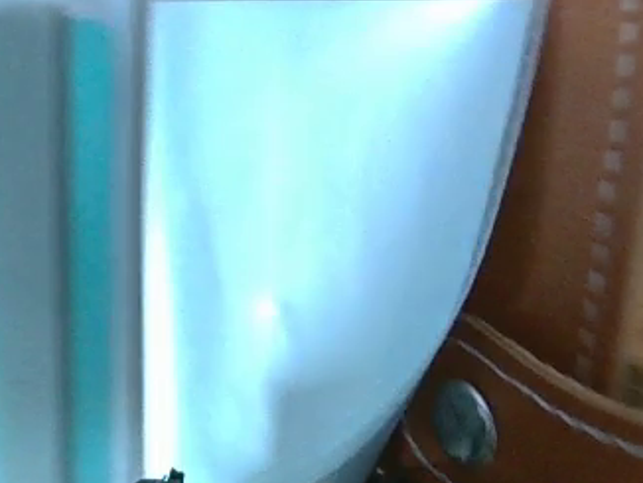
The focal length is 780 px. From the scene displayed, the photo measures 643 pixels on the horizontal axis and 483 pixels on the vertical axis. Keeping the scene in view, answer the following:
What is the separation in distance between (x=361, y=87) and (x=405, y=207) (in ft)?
0.05

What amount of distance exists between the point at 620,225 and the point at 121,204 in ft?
0.24

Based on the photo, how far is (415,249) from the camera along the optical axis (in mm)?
101

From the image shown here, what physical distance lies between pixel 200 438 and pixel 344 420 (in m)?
0.02

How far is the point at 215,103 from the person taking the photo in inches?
4.38

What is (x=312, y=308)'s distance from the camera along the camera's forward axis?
10.7 centimetres

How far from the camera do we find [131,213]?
0.12 m

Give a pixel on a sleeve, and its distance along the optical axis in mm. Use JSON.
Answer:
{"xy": [312, 292], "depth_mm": 107}

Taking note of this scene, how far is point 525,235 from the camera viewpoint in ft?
0.34

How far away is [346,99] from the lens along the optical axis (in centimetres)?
10.1

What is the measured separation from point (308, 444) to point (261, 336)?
1.7 centimetres

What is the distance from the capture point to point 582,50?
0.331 feet

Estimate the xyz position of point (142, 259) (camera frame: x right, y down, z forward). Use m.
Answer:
(-0.028, 0.003, 0.121)

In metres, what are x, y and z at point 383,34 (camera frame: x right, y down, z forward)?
(0.008, -0.026, 0.097)

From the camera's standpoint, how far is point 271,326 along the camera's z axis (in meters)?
0.11
